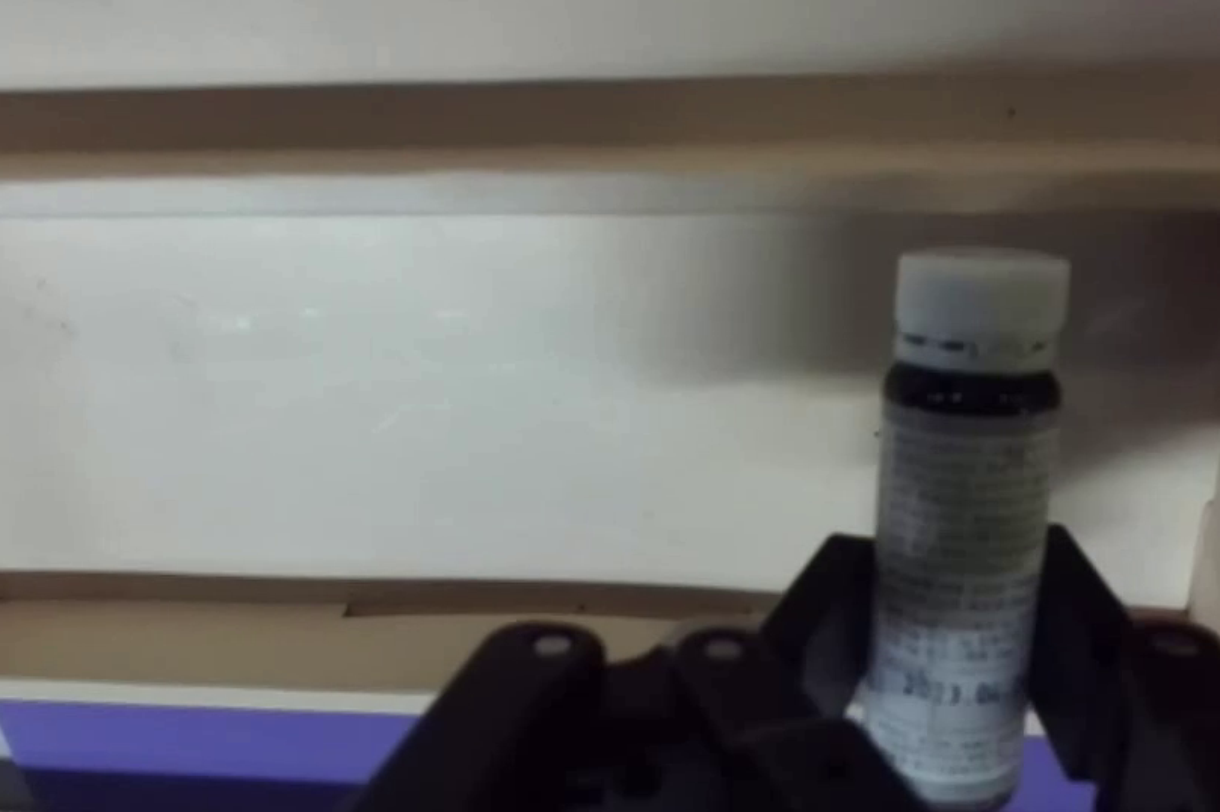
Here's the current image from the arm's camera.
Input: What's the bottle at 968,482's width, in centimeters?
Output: roughly 2.3 centimeters
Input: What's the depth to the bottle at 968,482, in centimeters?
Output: The depth is 14.2 centimeters.
